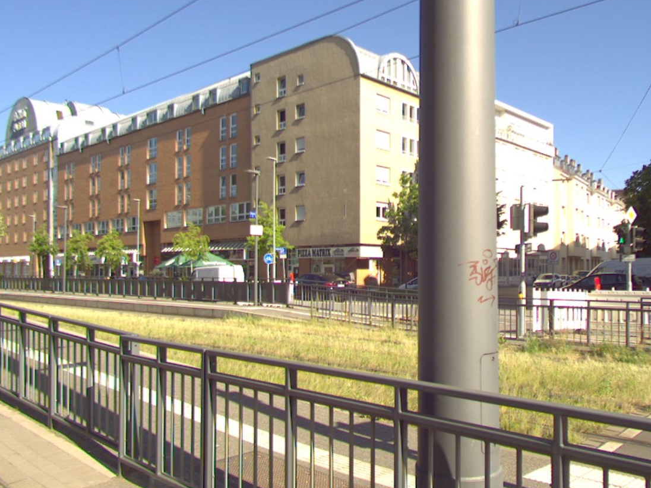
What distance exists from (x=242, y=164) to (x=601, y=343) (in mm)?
45953

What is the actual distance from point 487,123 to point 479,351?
9040mm

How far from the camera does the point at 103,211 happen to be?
75058mm

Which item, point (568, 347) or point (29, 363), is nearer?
point (29, 363)

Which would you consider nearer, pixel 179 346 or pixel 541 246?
pixel 179 346

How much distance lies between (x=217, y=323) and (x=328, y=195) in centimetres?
2959

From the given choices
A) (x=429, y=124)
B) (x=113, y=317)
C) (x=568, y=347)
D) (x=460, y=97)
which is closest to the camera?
(x=460, y=97)

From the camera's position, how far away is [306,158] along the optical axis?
48164 millimetres

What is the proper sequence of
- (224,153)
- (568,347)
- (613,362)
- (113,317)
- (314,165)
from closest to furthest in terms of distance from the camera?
1. (613,362)
2. (568,347)
3. (113,317)
4. (314,165)
5. (224,153)

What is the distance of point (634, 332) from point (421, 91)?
1376 cm

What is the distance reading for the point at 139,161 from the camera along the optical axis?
6886 cm

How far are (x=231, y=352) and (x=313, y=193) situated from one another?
3681cm

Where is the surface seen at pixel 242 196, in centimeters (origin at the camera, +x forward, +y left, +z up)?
(5513, 755, 422)

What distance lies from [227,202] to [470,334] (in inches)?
1756

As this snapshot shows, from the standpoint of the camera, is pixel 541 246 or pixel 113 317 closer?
pixel 113 317

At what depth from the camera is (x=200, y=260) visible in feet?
166

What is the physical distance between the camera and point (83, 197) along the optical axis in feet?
259

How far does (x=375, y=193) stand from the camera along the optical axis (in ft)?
149

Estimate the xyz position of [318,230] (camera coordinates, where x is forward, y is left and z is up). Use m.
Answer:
(47.00, 0.56, 1.06)

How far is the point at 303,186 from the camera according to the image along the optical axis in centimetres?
4861

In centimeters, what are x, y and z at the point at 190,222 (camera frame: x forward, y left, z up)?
(6139, 1374, 210)

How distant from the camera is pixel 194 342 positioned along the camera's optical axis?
43.2ft

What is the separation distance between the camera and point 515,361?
944cm
